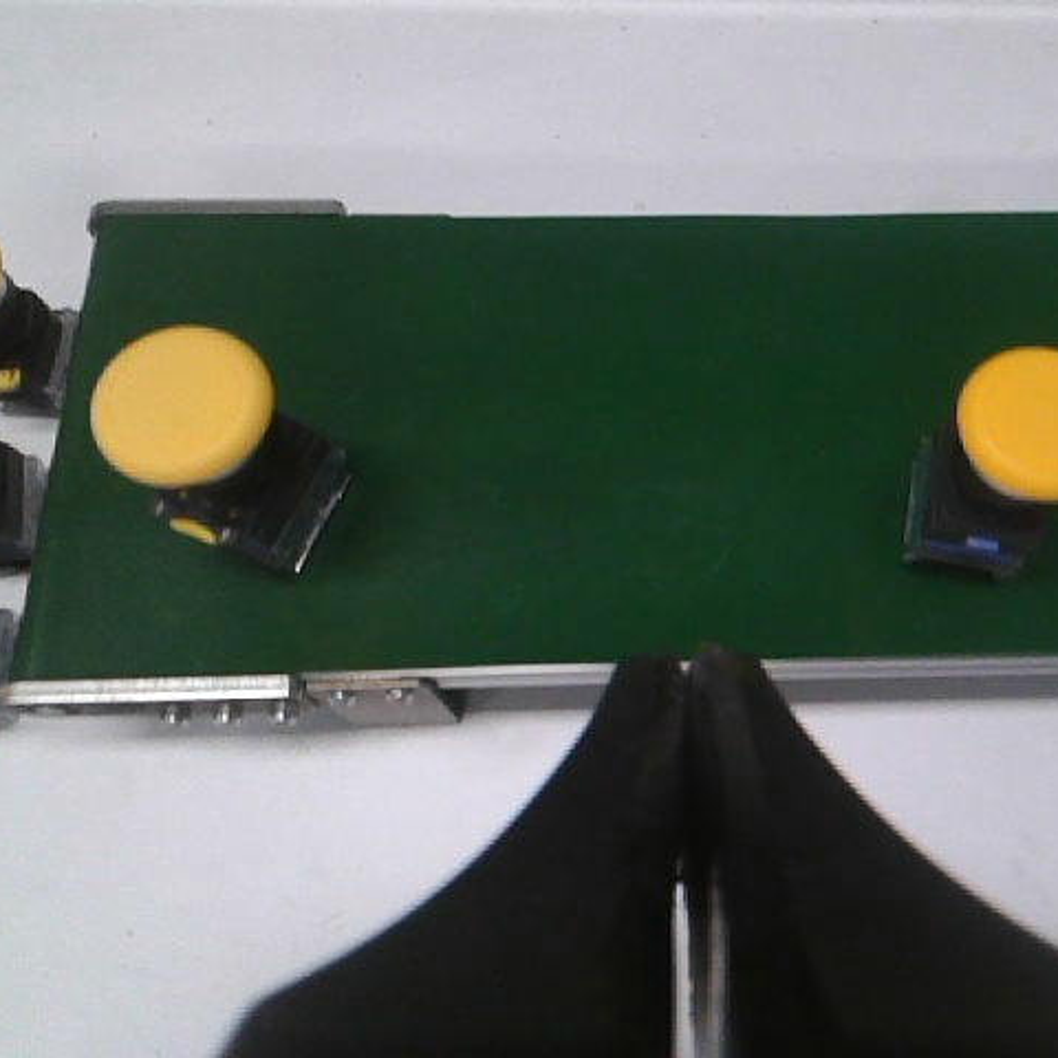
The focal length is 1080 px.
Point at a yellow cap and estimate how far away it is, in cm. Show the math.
Position in the image: (1043, 424)
Edge pixels: (1042, 347), (1042, 501)
Apparent span = 501 − 347 = 154 px
Actual span ≈ 3.8 cm
Depth = focal length × actual span ÷ apparent span = 1080 × 3.8 ÷ 154 = 26.6 cm
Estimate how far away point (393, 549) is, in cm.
30.3
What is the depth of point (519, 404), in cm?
32.1
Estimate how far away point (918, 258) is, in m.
0.34
